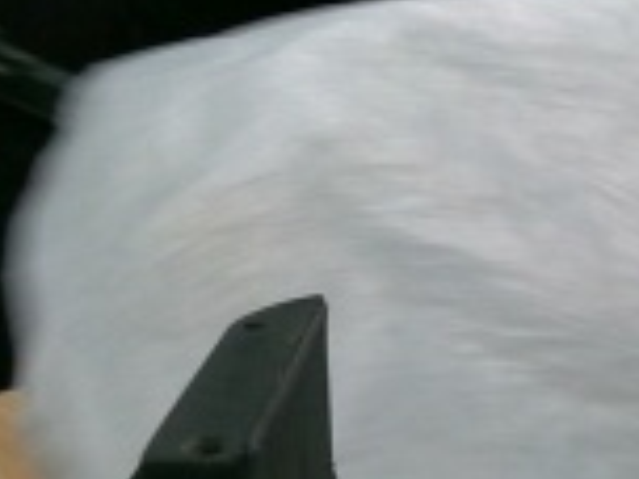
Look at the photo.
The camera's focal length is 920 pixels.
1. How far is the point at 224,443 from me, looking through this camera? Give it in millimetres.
~72 millimetres.
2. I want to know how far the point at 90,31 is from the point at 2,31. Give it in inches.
~4.5 inches.
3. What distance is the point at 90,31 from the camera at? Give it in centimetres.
~133.1 centimetres.
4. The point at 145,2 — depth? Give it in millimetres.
~1364 millimetres.
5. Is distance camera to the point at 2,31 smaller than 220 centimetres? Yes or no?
Yes.
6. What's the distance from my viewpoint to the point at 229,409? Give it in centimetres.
~7.9 centimetres.
